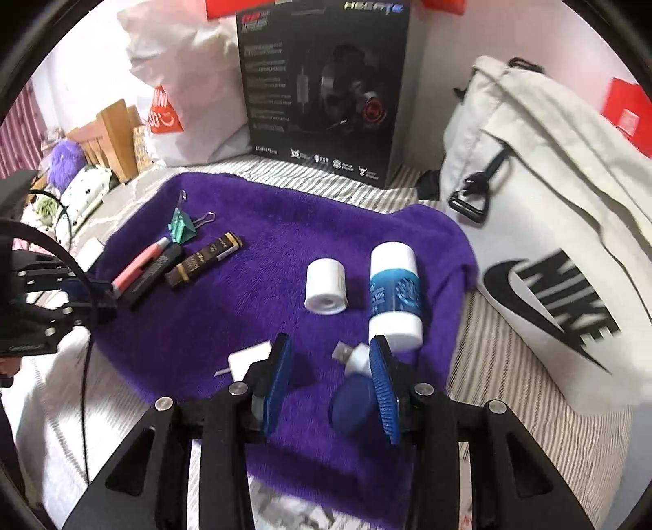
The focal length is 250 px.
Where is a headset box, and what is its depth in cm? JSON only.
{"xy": [331, 70], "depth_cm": 19.6}
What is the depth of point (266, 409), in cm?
7.0
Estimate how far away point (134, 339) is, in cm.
16.5
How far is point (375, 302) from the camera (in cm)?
16.1
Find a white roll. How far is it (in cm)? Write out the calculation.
Position in the image: (324, 282)
Opposite edges: (326, 258), (326, 314)
Size in pixels = 314 − 258 = 56 px
Real size ≈ 4.1 cm
Distance from the camera = focal length × real size / size in pixels = 250 × 4.1 / 56 = 18.3 cm
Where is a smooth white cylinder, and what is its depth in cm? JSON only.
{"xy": [395, 319], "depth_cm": 14.8}
